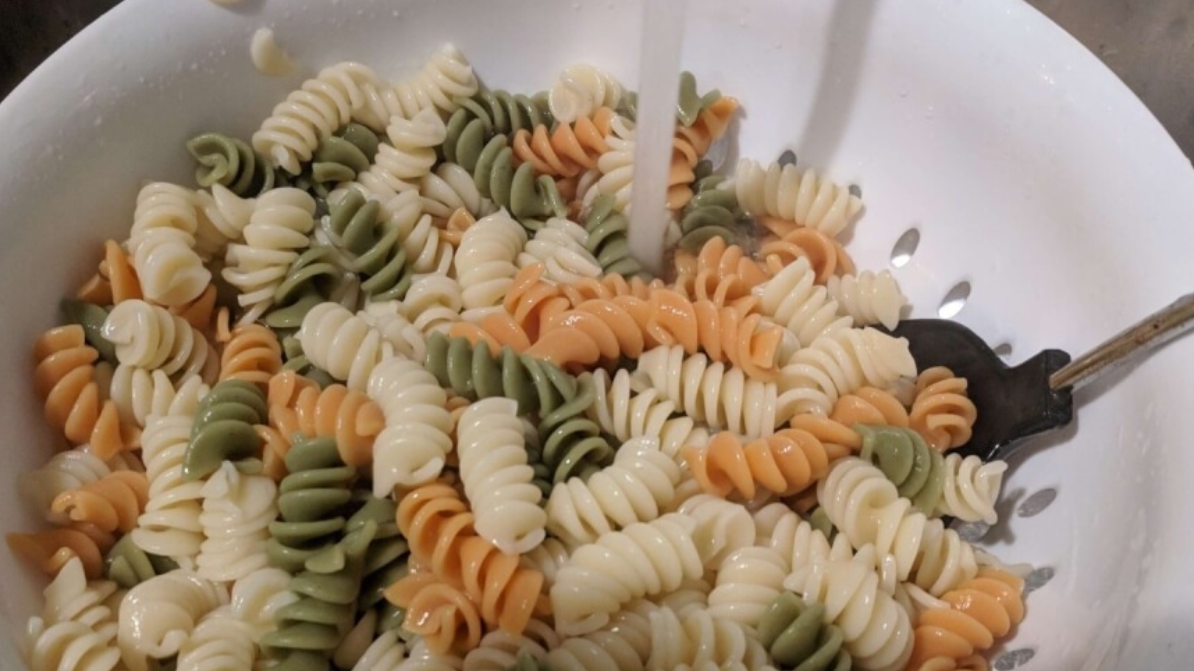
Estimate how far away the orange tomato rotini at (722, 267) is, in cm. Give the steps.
Endpoints: (677, 267), (781, 262)
True size: about 2.6 cm
Size in the image = sqrt((781 - 677)^2 + (267 - 262)^2) = 104 px
Focal length: about 1000 px
Depth = focal length * true size / size in the image = 1000 * 2.6 / 104 = 25.0 cm
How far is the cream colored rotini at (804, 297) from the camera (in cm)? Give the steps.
Endpoints: (775, 273), (822, 333)
True size: about 1.9 cm
Size in the image = sqrt((822 - 775)^2 + (333 - 273)^2) = 76 px
Depth = focal length * true size / size in the image = 1000 * 1.9 / 76 = 25.0 cm
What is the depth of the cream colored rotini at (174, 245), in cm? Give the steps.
Endpoints: (154, 182), (178, 308)
True size: about 3.0 cm
Size in the image = sqrt((178 - 154)^2 + (308 - 182)^2) = 128 px
Depth = focal length * true size / size in the image = 1000 * 3.0 / 128 = 23.4 cm
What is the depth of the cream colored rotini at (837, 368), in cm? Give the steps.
Endpoints: (774, 407), (911, 355)
True size: about 3.4 cm
Size in the image = sqrt((911 - 774)^2 + (407 - 355)^2) = 147 px
Depth = focal length * true size / size in the image = 1000 * 3.4 / 147 = 23.1 cm
